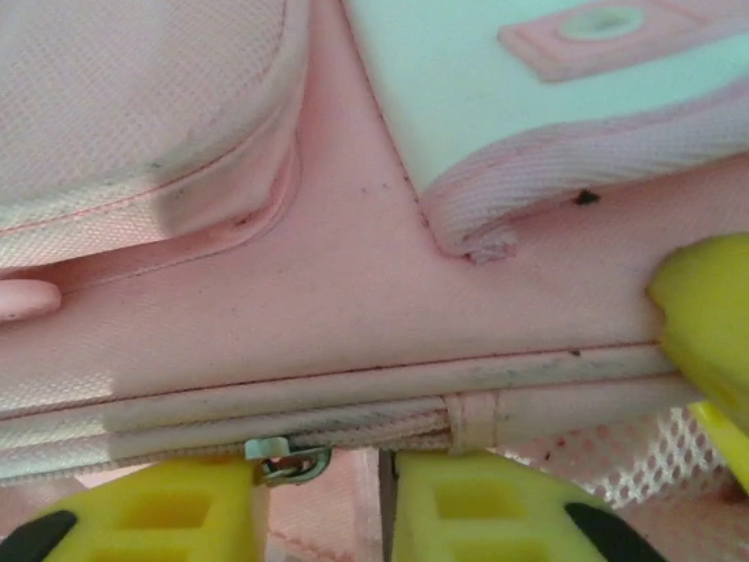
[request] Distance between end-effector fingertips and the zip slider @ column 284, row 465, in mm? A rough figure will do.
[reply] 18 mm.
